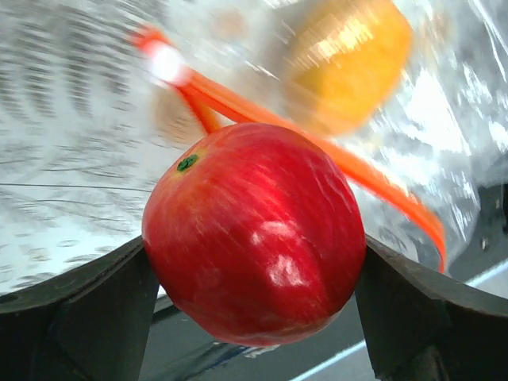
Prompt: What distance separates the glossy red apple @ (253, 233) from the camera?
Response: 10.1 centimeters

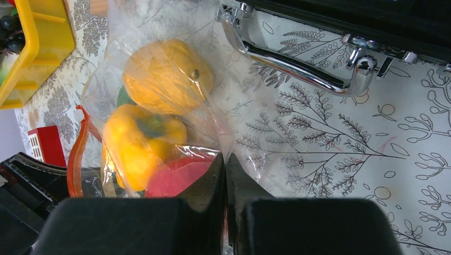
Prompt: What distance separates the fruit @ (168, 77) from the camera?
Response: 17.6 centimeters

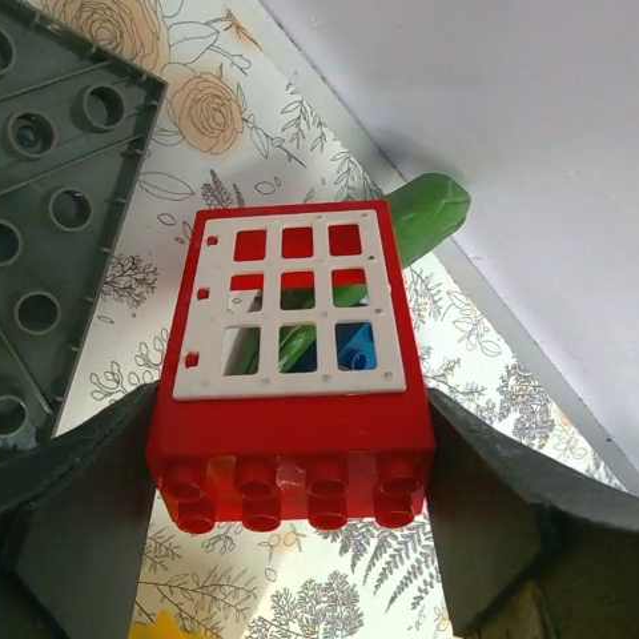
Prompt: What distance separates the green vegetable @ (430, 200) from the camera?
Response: 23.2 centimeters

